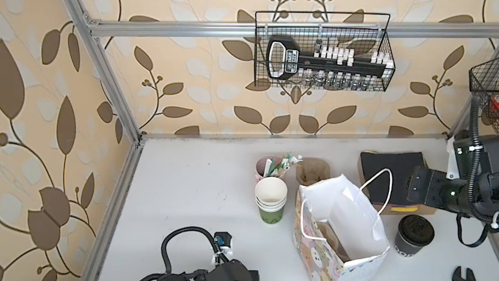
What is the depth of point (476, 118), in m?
0.47
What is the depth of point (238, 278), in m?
0.54
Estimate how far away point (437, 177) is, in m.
0.59
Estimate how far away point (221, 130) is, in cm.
124.8
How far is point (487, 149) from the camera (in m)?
0.46
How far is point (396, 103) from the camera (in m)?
1.14
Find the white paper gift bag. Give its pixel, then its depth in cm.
(341, 244), 90.0 cm
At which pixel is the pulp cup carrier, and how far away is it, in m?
(329, 234), 0.918 m
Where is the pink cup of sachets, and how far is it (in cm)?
(266, 165), 90.0 cm
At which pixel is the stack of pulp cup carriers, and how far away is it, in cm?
(310, 170), 110.3 cm
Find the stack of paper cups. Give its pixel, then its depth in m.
(270, 194), 0.967 m
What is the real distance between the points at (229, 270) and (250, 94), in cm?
70.3
